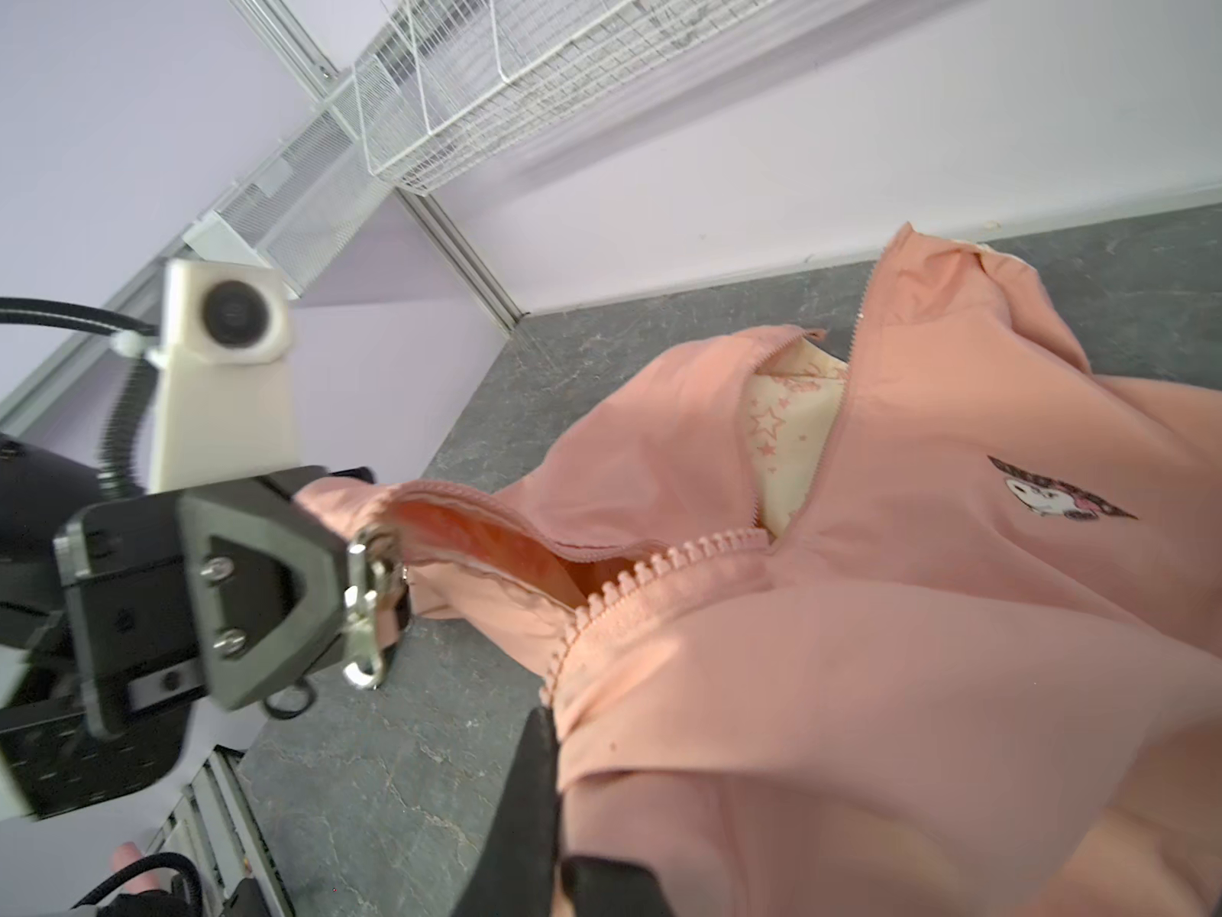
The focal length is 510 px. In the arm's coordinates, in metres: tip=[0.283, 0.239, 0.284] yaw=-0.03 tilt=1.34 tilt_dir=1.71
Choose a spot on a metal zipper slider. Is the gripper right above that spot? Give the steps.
Metal zipper slider: at (370, 620)
Spot straight below the gripper: (872, 915)
Error right in the picture ≈ -0.043 m
Error up in the picture ≈ 0.029 m
Picture right, in the arm's axes = (cos(yaw), sin(yaw)) = (cos(-0.03), sin(-0.03)) = (1.000, -0.030)
Picture up, in the arm's axes = (-sin(yaw), cos(yaw)) = (0.030, 1.000)
Move = error right × picture right + error up × picture up = -0.043 × (1.000, -0.030) + 0.029 × (0.030, 1.000) = (-0.042, 0.030) m
New position = tip + move = (0.283, 0.239) + (-0.042, 0.030) = (0.241, 0.269) m
Length of the move = √((-0.042)² + 0.030²) = 0.052 m
Lined up (within 0.02 m)? 0.052 ≥ 0.02, so no
